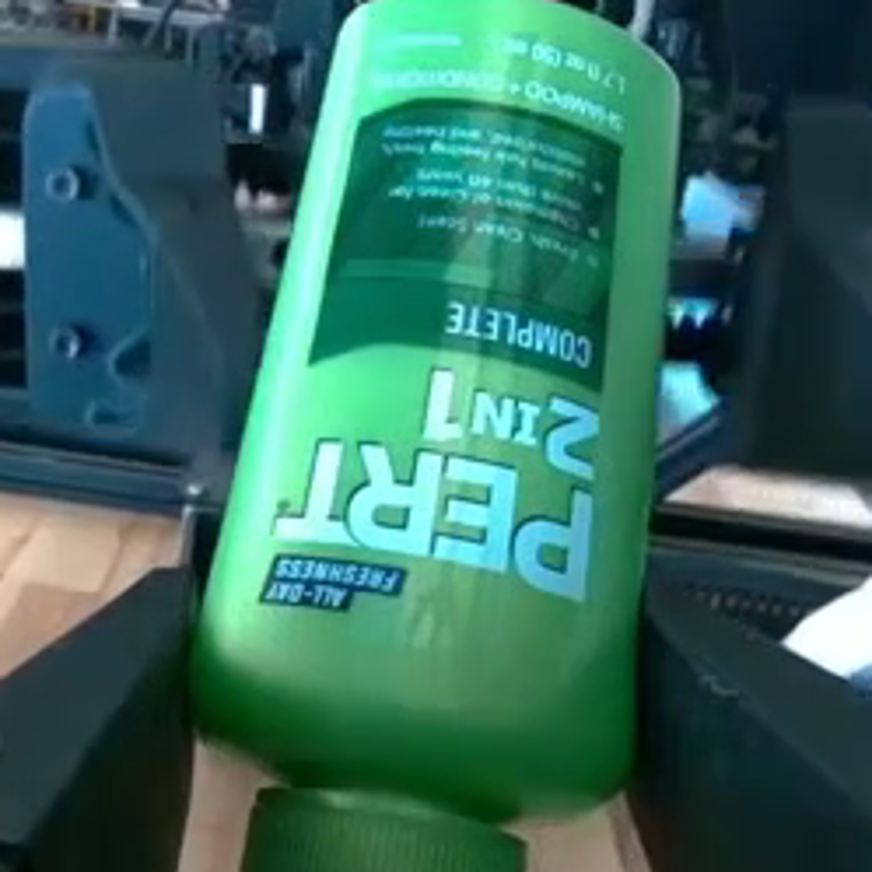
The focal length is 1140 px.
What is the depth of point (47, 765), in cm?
6.8
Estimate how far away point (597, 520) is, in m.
0.10
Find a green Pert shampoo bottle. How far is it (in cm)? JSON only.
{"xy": [418, 618], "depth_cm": 9.3}
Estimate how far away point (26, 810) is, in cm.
6.3
